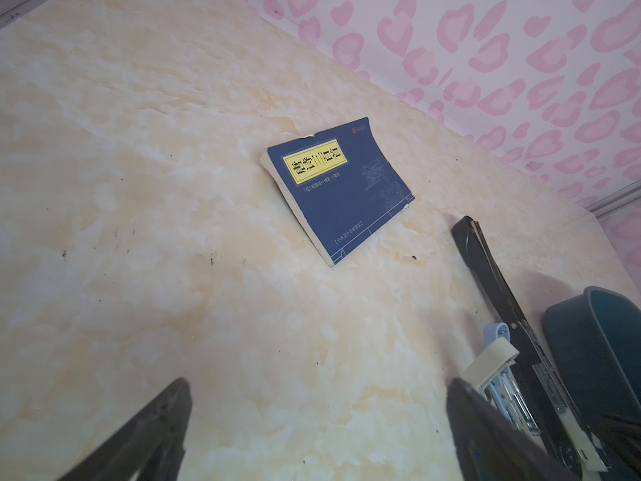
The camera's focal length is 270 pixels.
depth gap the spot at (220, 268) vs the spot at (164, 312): 3.2 cm.
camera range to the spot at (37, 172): 19.7 cm.
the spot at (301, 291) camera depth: 24.8 cm.
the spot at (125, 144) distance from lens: 23.8 cm.
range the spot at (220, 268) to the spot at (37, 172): 14.8 cm.
